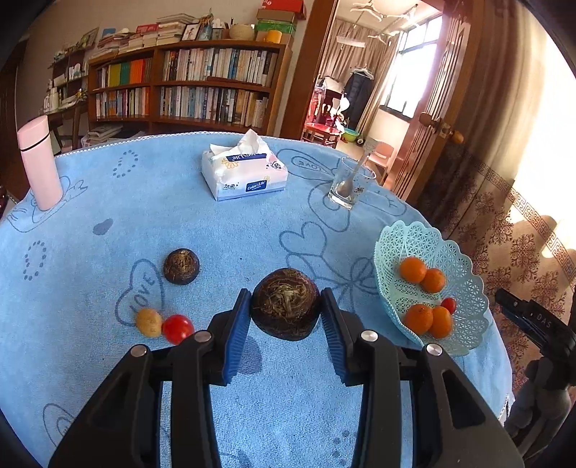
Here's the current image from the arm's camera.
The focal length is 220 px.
Input: how far is the basket at 464,273 from the point at 297,130 in real life
In centimetres, please. A rough figure will do. Format: JSON
Output: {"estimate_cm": 131}
Input: how far is the smaller brown fruit at 180,266 from the blue tablecloth at 202,230 in real life
In centimetres, please. A rough figure will do. Format: JSON
Output: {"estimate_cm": 8}
Input: how far is the point at 323,90 from the large brown hairy fruit at 284,303 in real life
In centimetres, please. A rough figure will do. Format: JSON
Output: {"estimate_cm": 310}
Input: how far is the point at 262,100 from the point at 106,250 in real life
In centimetres, please. A rough figure will do. Format: JSON
Output: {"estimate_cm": 114}
Input: how far is the point at 226,116 from the point at 404,339 in real life
In centimetres, please. A rough figure will do. Format: JSON
Output: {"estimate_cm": 136}
Input: depth of the smaller brown fruit at 180,266
In centimetres, please. A rough figure will do. Format: JSON
Output: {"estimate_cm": 21}
Input: Estimate the camera's range to the point at 262,100. In centimetres, please. A rough figure will do. Format: JSON
Output: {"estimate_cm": 105}
Input: Camera-to-blue tablecloth at 202,230 range in centimetres? A rough figure will do. Format: JSON
Output: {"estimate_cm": 27}
